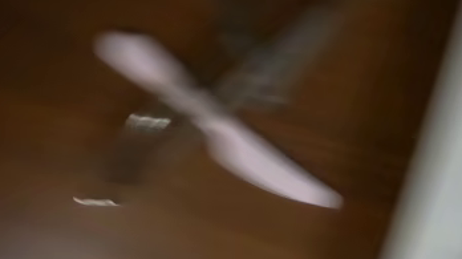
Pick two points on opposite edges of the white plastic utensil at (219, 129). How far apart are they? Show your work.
Real span ≈ 17.9 cm
Edges: (105, 33), (307, 202)
Span in pixels = √((307 − 105)² + (202 − 33)²) = 263 px
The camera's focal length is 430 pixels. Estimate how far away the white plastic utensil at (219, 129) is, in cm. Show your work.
Depth = focal length × real span ÷ span in pixels = 430 × 17.9 ÷ 263 = 29.3 cm
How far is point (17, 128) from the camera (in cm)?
30.4
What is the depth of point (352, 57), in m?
0.281
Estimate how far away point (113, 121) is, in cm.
29.7
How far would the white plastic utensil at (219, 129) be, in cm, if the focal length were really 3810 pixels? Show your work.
Depth = focal length × real span ÷ span in pixels = 3810 × 17.9 ÷ 263 = 259.3 cm
